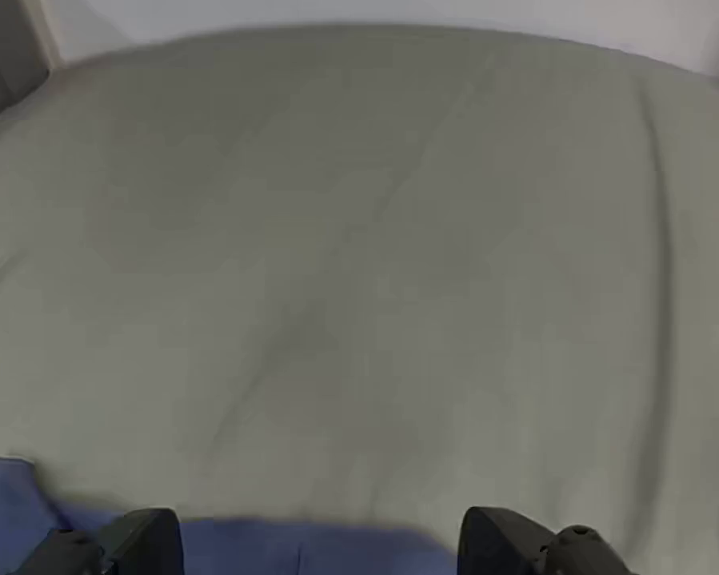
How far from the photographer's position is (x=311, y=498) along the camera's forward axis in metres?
0.19

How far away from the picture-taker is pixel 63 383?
0.774ft

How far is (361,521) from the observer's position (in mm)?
181

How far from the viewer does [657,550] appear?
15.9cm

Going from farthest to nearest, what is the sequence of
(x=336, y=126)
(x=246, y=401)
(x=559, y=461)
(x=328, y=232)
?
(x=336, y=126) > (x=328, y=232) > (x=246, y=401) > (x=559, y=461)

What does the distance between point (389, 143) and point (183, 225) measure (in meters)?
0.20

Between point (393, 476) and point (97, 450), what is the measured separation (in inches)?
6.17

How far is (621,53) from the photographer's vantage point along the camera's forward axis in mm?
631

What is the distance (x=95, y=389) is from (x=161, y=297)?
76mm

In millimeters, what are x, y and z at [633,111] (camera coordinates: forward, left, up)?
(461, -329, 214)

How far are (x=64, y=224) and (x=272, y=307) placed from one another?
244mm

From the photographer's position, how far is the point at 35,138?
532mm

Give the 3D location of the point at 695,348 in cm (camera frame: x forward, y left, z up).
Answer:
(23.5, -21.1, -3.3)

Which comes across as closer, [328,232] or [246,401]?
[246,401]

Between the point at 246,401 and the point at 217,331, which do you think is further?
the point at 217,331

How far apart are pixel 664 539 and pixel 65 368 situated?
349 millimetres

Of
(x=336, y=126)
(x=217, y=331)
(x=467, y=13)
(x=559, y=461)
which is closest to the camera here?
(x=559, y=461)

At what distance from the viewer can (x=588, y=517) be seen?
17.4 cm

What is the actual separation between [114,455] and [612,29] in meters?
0.89

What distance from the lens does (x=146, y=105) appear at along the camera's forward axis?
540 millimetres

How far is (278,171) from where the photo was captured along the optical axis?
0.38m

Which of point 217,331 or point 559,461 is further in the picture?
point 217,331

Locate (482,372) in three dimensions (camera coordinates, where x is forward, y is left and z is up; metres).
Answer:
(0.232, -0.066, -0.044)
